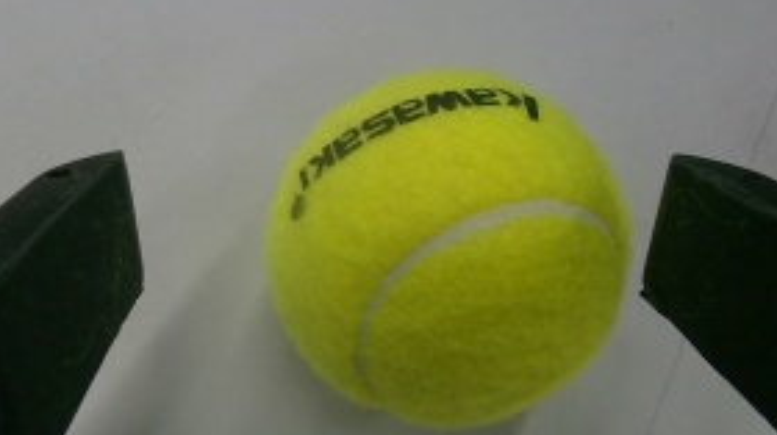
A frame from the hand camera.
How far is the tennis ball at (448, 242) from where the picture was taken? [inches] 3.4
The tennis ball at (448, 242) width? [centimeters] 6.0
